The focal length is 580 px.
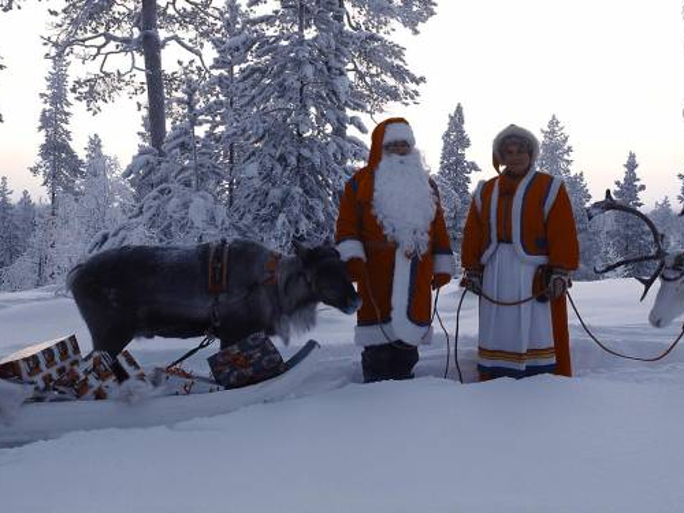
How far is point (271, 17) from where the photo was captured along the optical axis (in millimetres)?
10979

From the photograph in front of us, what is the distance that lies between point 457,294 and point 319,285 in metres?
6.82

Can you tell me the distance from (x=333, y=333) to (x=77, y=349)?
12.7 feet

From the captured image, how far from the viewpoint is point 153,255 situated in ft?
14.8

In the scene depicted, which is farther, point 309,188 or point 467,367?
point 309,188

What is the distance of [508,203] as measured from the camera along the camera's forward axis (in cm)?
420

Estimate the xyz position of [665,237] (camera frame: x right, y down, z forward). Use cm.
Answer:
(290, -17, 523)

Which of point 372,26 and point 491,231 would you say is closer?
point 491,231

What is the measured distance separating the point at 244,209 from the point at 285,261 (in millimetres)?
6337

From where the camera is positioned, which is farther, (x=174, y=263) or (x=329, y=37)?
(x=329, y=37)

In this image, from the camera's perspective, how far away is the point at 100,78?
47.3 ft

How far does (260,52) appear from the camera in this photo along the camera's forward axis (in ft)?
34.8

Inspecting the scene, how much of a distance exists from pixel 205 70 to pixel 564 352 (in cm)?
1281

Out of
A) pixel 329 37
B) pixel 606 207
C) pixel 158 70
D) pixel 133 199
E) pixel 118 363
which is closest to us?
pixel 118 363

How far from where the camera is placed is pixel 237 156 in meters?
11.6

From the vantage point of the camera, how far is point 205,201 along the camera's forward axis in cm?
995

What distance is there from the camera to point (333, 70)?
34.9ft

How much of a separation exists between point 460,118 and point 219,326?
101 ft

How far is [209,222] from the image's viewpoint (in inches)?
397

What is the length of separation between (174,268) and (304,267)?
1013mm

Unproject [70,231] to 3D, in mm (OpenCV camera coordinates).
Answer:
(-17010, -1542, 35907)

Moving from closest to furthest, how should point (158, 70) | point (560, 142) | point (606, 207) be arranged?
point (606, 207), point (158, 70), point (560, 142)

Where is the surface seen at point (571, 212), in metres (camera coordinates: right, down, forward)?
(1.57, -0.30, 4.00)
